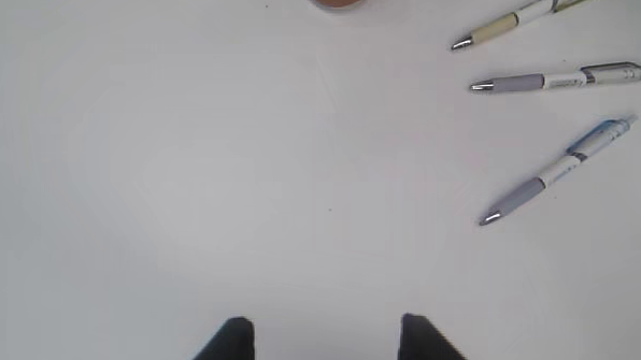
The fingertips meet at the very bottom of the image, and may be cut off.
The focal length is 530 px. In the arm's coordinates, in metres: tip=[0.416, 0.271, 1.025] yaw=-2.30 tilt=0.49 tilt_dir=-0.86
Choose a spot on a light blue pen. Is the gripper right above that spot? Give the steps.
Light blue pen: at (611, 130)
Where the gripper would land: (295, 301)
Offset right in the picture ≈ 0.235 m
Offset up in the picture ≈ 0.131 m
Picture right, in the arm's axes = (cos(yaw), sin(yaw)) = (cos(-2.30), sin(-2.30)) = (-0.666, -0.746)
Picture up, in the arm's axes = (-sin(yaw), cos(yaw)) = (0.746, -0.666)
Move = offset right · picture right + offset up · picture up = 0.235 · (-0.666, -0.746) + 0.131 · (0.746, -0.666) = (-0.059, -0.263) m
Target = tip + move = (0.416, 0.271) + (-0.059, -0.263) = (0.357, 0.008) m
Length of the move = √((-0.059)² + (-0.263)²) = 0.270 m
Lined up (within 0.02 m)? 0.270 ≥ 0.02, so no
